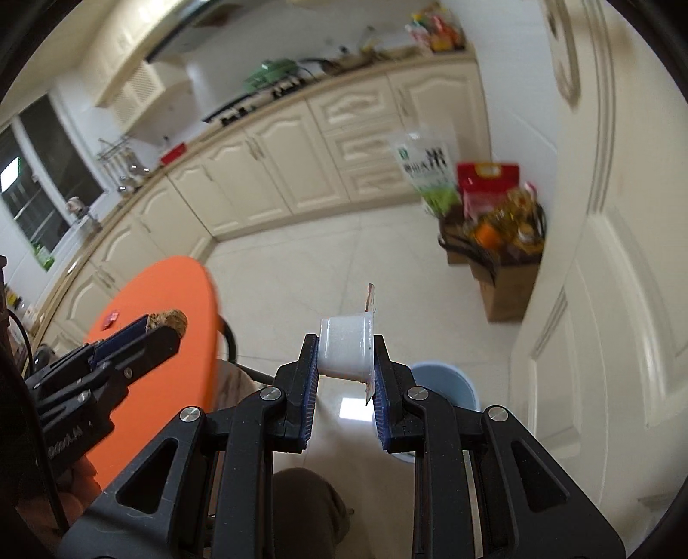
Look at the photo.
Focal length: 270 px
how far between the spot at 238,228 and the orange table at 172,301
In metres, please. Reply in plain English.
Estimated: 1.666 metres.
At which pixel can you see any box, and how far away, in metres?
508,284, 0.695 metres
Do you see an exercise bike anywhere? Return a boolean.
false
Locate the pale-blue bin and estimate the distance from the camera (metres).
447,381, 0.620 metres
